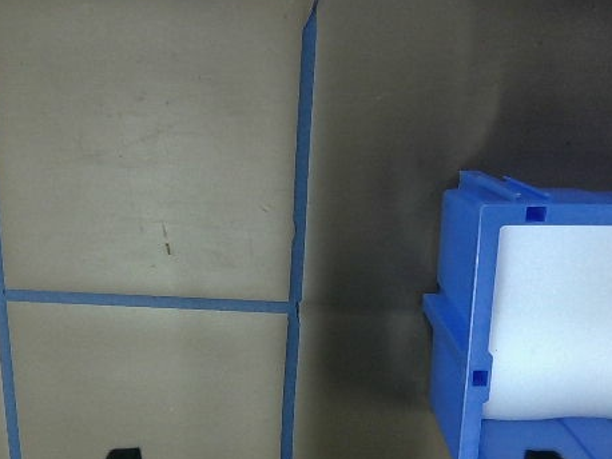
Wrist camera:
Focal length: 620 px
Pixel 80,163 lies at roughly 46.7 cm from the camera.
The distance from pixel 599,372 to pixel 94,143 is 42.1 cm.
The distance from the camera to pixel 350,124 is 46.0 cm.
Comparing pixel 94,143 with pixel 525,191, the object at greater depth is pixel 94,143.
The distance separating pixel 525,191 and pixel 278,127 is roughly 18.1 cm.
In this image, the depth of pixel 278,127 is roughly 46.1 cm.
